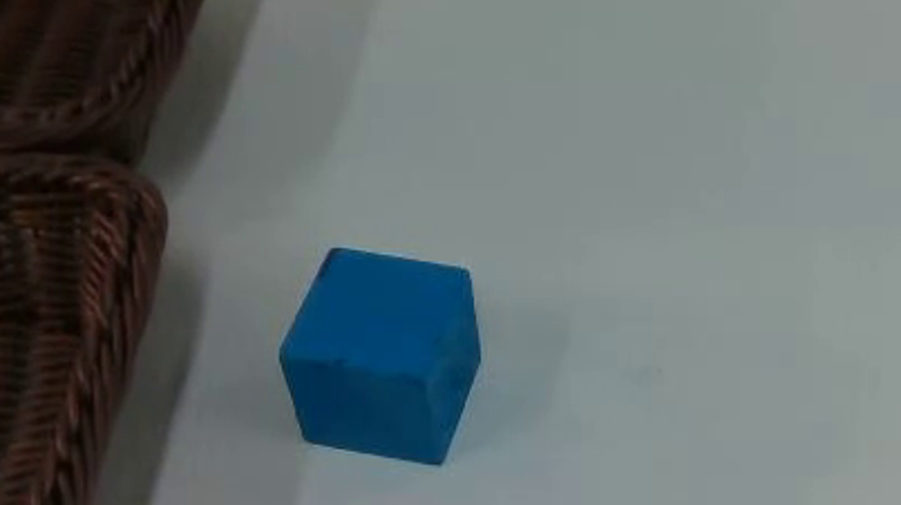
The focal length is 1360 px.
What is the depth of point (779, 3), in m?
0.63
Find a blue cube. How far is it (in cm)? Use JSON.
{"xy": [381, 354], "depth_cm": 43.5}
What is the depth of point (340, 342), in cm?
43.8
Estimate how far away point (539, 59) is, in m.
0.60
